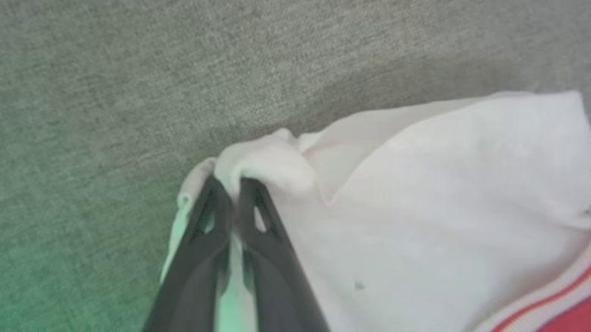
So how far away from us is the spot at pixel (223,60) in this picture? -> 3.8 in
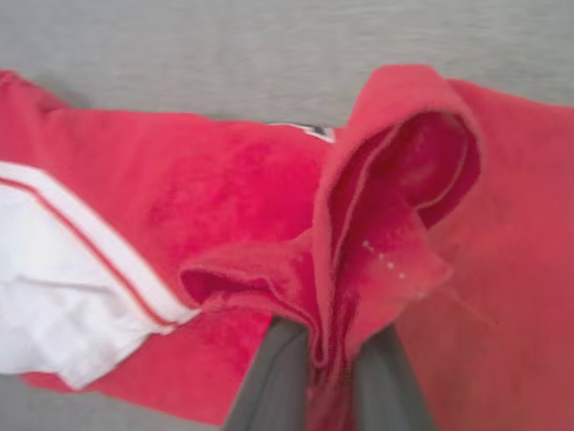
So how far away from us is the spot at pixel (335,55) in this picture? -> 7.5 in
